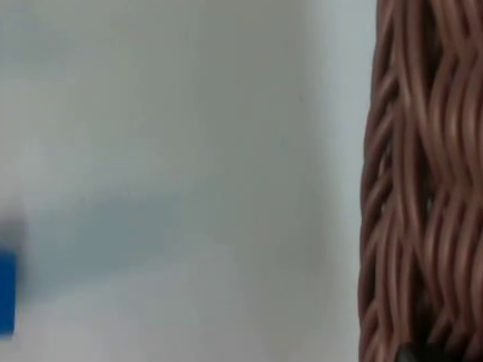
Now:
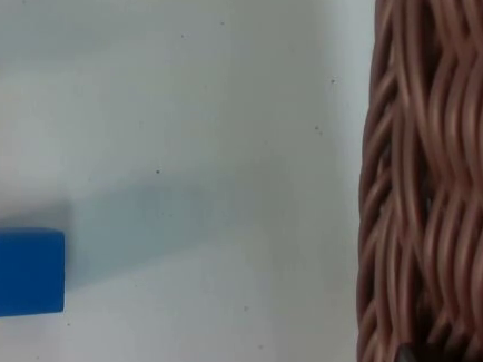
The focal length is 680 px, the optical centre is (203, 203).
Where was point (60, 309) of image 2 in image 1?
[11, 331]
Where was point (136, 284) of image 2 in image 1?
[91, 300]
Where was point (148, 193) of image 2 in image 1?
[103, 207]
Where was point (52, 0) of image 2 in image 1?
[1, 12]
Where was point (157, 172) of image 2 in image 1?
[112, 186]
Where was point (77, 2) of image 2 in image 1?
[27, 14]
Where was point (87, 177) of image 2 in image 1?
[39, 193]
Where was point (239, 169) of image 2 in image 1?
[197, 181]
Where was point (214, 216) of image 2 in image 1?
[171, 229]
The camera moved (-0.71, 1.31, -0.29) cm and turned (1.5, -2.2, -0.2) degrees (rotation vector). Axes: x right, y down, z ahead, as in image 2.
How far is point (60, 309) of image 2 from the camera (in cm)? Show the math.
Match in image 1: (11, 331)
Lens distortion: small
Without the rotation = (11, 331) rotated by (-1.5, 2.2, 0.2) degrees = (38, 348)
Parallax in y = 348 - 309 = 39 px
Pixels from centre = 348 - 203 = 145 px
Depth = (focal length * move down - pixels from centre * move ahead) / parallax = (680 * 1.31 - 145 * (-0.29)) / 39 = (890.8 - (-42.05)) / 39 = 932.85 / 39 = 23.9 cm
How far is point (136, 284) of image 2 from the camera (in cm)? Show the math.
Match in image 1: (91, 300)
Lens distortion: small
Without the rotation = (91, 300) rotated by (-1.5, 2.2, 0.2) degrees = (117, 317)
Parallax in y = 317 - 284 = 33 px
Pixels from centre = 317 - 203 = 114 px
Depth = (focal length * move down - pixels from centre * move ahead) / parallax = (680 * 1.31 - 114 * (-0.29)) / 33 = (890.8 - (-33.06)) / 33 = 923.86 / 33 = 28.0 cm
